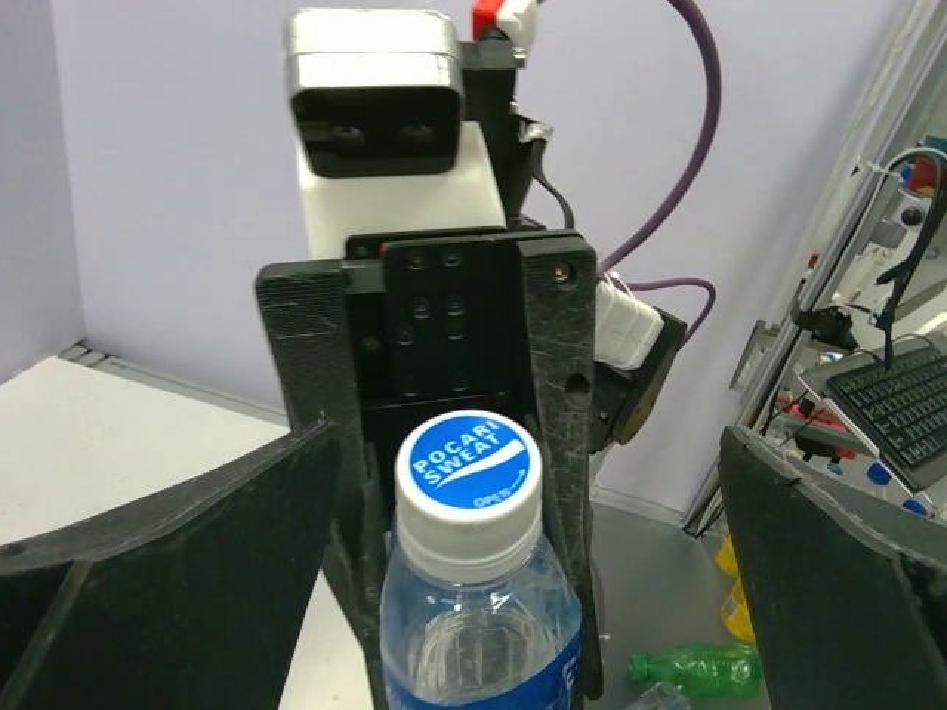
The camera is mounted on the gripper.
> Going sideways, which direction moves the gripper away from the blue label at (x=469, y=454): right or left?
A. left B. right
B. right
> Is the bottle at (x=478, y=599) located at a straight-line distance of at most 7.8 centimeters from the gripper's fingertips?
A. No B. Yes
B. Yes
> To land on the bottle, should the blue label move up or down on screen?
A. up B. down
B. down
